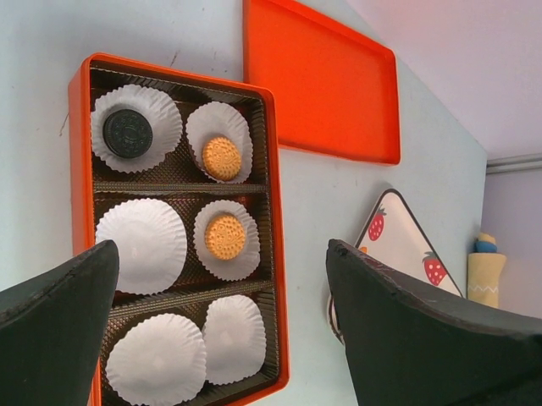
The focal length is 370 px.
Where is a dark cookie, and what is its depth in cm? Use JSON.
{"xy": [127, 127], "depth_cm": 34.2}
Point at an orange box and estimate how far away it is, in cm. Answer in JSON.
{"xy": [132, 68], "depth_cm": 31.5}
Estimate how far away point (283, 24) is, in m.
0.488
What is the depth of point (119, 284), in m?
0.324
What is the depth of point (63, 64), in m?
0.326
